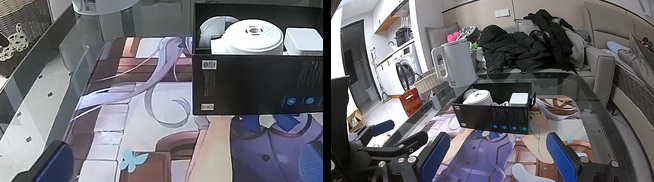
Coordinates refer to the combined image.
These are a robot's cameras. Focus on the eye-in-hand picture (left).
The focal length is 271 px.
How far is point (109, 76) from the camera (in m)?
0.33
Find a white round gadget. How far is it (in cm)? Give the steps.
Position in the image: (252, 38)
Edge pixels: (221, 36), (283, 37)
Size in the image = √((283 − 221)² + (37 − 36)²) = 62 px
Actual size ≈ 5.9 cm
Depth = focal length × actual size / size in the image = 271 × 5.9 / 62 = 25.8 cm
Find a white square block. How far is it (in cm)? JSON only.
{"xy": [305, 42], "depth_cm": 30.7}
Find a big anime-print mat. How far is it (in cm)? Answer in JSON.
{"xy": [145, 168], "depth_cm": 22.3}
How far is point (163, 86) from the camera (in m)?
0.32
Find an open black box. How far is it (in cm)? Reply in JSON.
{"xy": [276, 79], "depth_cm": 24.5}
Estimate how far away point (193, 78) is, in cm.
24.6
